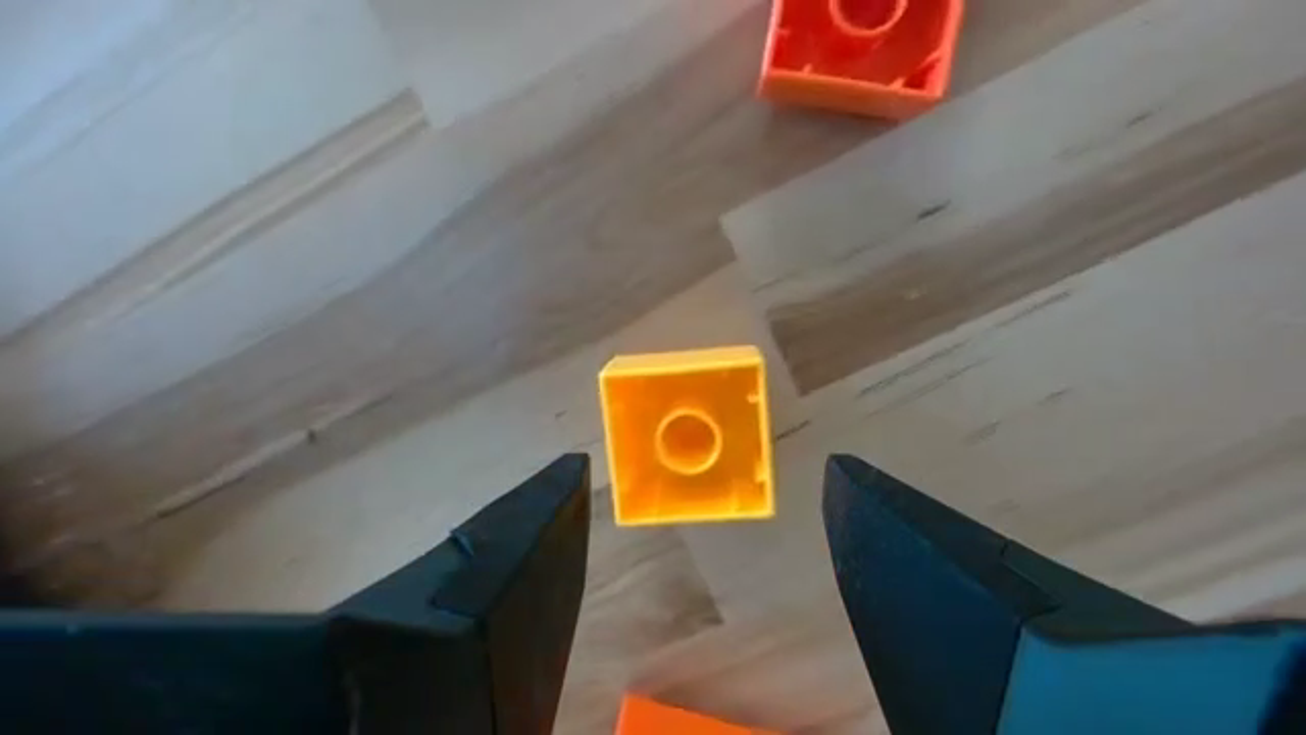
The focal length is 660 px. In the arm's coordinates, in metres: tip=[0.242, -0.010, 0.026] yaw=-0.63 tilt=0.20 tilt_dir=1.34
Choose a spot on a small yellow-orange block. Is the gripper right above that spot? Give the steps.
Small yellow-orange block: at (686, 425)
Going straight down, the gripper lands at: (718, 451)
Offset right in the picture ≈ -0.006 m
Offset up in the picture ≈ 0.004 m
Picture right, in the arm's axes = (cos(yaw), sin(yaw)) = (cos(-0.63), sin(-0.63)) = (0.808, -0.589)
Picture up, in the arm's axes = (-sin(yaw), cos(yaw)) = (0.589, 0.808)
Move = offset right · picture right + offset up · picture up = -0.006 · (0.808, -0.589) + 0.004 · (0.589, 0.808) = (-0.002, 0.007) m
New position = tip + move = (0.242, -0.010) + (-0.002, 0.007) = (0.240, -0.003) m
Length of the move = √((-0.002)² + 0.007²) = 0.007 m
Lined up (within 0.02 m)? 0.007 < 0.02, so yes
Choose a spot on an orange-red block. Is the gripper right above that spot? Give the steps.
Orange-red block: at (860, 52)
Going straight down, the gripper lands at: (718, 451)
Offset right in the picture ≈ 0.024 m
Offset up in the picture ≈ 0.073 m
Picture right, in the arm's axes = (cos(yaw), sin(yaw)) = (cos(-0.63), sin(-0.63)) = (0.808, -0.589)
Picture up, in the arm's axes = (-sin(yaw), cos(yaw)) = (0.589, 0.808)
Move = offset right · picture right + offset up · picture up = 0.024 · (0.808, -0.589) + 0.073 · (0.589, 0.808) = (0.062, 0.045) m
New position = tip + move = (0.242, -0.010) + (0.062, 0.045) = (0.304, 0.035) m
Length of the move = √(0.062² + 0.045²) = 0.077 m
Lined up (within 0.02 m)? 0.077 ≥ 0.02, so no
